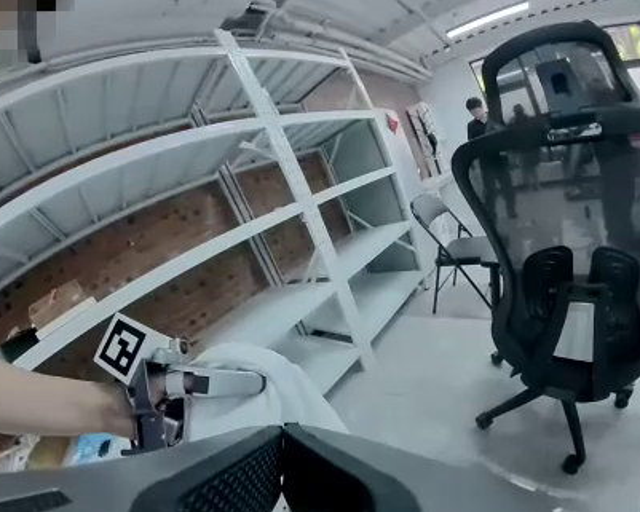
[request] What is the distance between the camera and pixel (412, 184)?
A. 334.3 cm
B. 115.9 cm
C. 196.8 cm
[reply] C.
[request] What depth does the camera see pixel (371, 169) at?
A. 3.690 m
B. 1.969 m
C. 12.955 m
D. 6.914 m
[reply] B.
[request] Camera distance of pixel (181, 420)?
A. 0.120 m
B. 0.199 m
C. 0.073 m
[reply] B.
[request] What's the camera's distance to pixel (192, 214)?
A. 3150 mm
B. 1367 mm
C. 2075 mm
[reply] B.
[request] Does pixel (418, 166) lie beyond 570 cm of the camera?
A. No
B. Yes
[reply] A.
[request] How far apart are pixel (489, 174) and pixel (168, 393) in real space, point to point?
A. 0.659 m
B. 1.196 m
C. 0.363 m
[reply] A.
